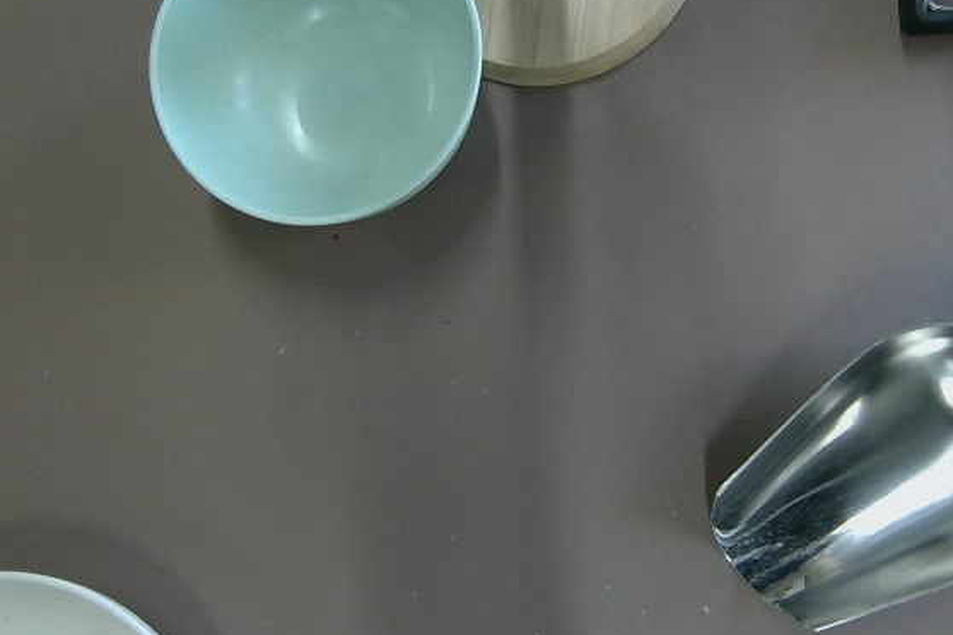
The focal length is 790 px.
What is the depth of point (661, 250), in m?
0.355
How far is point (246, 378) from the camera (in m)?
0.364
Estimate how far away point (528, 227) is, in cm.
36.0
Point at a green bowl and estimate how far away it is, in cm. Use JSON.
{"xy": [316, 58], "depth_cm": 35.9}
